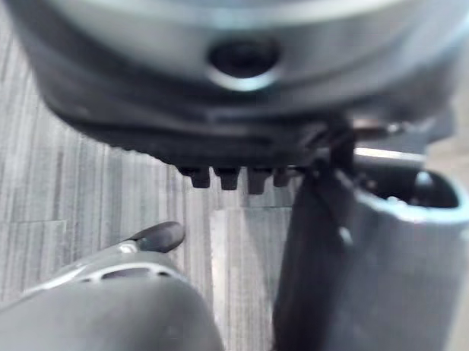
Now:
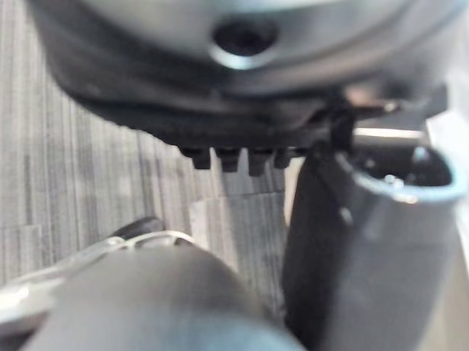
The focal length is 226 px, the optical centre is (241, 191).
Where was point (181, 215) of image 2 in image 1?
[202, 222]
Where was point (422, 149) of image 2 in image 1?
moved
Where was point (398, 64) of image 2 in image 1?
moved
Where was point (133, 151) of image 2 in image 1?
hidden
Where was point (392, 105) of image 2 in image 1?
moved
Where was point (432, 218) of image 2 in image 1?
moved
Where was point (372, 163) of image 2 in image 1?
moved
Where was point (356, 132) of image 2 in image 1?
moved
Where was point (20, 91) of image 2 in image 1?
hidden
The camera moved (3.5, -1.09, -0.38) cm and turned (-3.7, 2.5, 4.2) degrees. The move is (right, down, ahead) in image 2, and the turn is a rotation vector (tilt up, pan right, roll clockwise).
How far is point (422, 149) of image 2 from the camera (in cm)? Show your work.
Match in image 1: it moved, so can't triangulate
Depth by eye ~ 5.4 cm
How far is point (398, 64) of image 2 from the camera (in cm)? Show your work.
Match in image 1: it moved, so can't triangulate
Depth by eye ~ 4.7 cm
